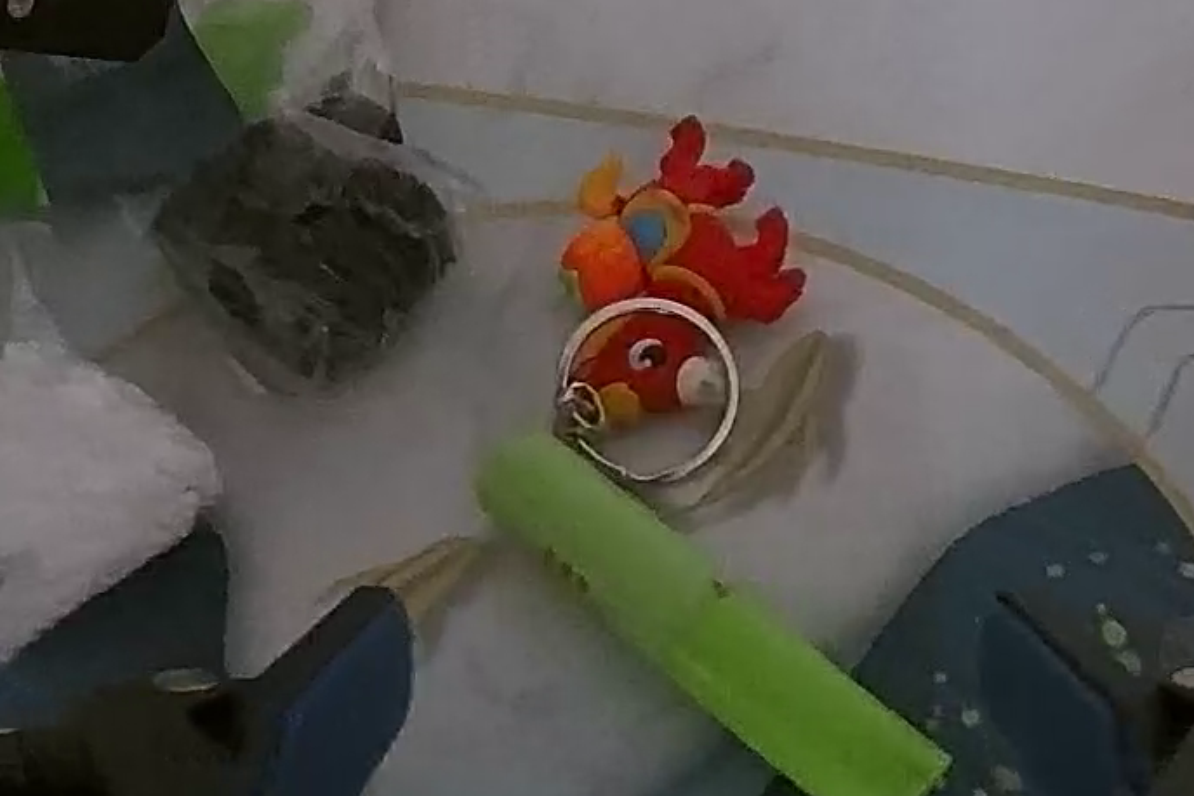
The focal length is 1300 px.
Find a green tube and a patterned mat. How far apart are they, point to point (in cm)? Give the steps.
Green tube: pixel (690, 603), depth ≈ 18.1 cm
Patterned mat: pixel (942, 636), depth ≈ 19.1 cm
Gap in the image plane ≈ 3.9 cm
Depth gap = 19.1 − 18.1 = 1.0 cm
Distance = √(gap in the image plane² + depth gap²) = √(3.9² + 1.0²) = 4.0 cm
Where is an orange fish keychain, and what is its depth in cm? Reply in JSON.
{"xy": [676, 256], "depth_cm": 21.5}
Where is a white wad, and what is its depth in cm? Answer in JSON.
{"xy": [49, 482], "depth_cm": 18.2}
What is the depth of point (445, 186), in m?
0.238
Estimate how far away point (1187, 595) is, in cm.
19.2
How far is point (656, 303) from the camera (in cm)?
21.0
